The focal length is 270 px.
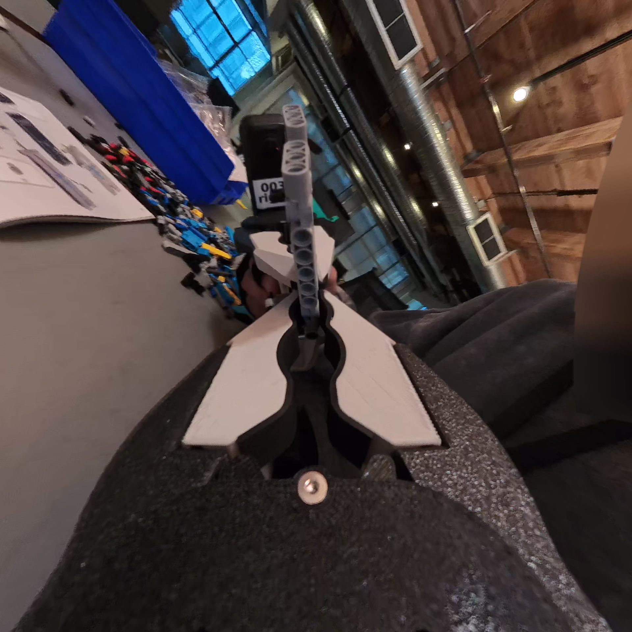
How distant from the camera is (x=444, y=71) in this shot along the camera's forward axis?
2.87m

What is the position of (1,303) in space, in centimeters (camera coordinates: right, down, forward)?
(-14.8, -0.6, 12.5)

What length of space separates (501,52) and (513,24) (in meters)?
0.24

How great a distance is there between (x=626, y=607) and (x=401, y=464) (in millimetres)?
235

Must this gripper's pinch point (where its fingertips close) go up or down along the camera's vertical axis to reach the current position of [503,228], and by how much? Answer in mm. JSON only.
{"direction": "up", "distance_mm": 1323}

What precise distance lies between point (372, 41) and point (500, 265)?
3.22 metres

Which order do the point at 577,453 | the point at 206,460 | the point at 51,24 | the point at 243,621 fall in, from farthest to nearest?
the point at 51,24 > the point at 577,453 > the point at 206,460 > the point at 243,621

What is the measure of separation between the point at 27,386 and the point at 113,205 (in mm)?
197

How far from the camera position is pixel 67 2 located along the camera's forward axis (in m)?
0.34

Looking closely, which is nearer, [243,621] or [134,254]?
[243,621]

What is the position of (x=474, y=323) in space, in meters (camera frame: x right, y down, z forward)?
(0.218, 0.010, 0.364)

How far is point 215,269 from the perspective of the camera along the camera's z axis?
33.8 cm

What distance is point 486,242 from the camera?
362.2cm

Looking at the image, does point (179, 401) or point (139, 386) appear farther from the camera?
point (139, 386)

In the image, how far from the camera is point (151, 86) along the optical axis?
15.11 inches

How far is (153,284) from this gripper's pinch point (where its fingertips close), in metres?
0.16

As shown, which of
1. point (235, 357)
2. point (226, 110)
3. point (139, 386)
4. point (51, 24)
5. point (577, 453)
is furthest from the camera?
point (226, 110)

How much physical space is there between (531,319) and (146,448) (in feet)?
1.26

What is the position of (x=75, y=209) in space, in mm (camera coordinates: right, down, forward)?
(-170, -75, 187)

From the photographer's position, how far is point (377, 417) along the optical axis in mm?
69

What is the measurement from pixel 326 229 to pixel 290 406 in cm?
18.4

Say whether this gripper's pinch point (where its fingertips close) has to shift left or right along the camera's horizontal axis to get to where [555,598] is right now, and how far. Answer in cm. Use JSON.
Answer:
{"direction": "right", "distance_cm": 3.8}

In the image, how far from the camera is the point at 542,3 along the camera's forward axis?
214.3 centimetres

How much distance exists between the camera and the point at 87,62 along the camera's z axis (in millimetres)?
372

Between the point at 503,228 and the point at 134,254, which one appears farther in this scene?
the point at 503,228

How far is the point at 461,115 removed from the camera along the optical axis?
11.610ft

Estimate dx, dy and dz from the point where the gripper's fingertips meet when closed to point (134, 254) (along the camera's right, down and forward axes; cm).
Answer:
(-16.1, -4.0, 8.3)
